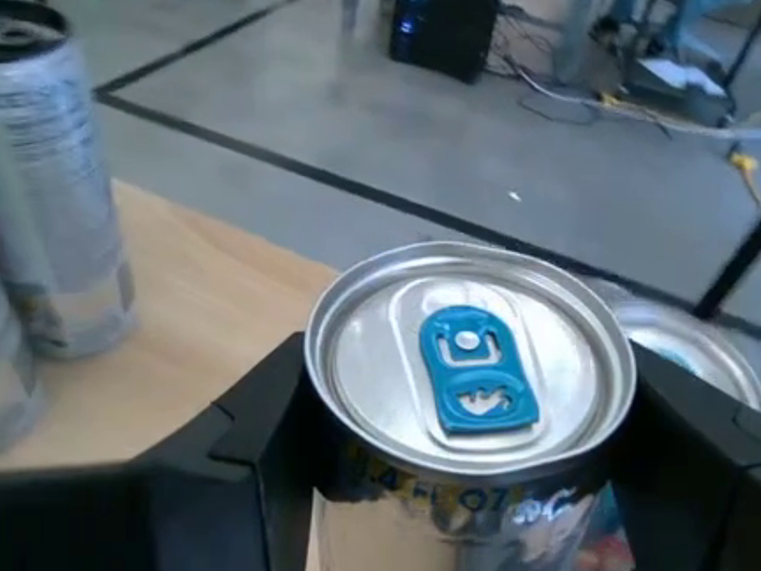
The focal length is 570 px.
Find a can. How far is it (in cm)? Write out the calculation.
Location: (471, 356)
Opposite edges: (326, 413), (626, 413)
Apparent size = 626 - 326 = 300 px
True size ≈ 4.3 cm
Depth = focal length · true size / apparent size = 570 · 4.3 / 300 = 8.2 cm
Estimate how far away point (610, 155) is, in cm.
248.0
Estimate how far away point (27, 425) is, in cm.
25.0
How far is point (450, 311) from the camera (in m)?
0.098
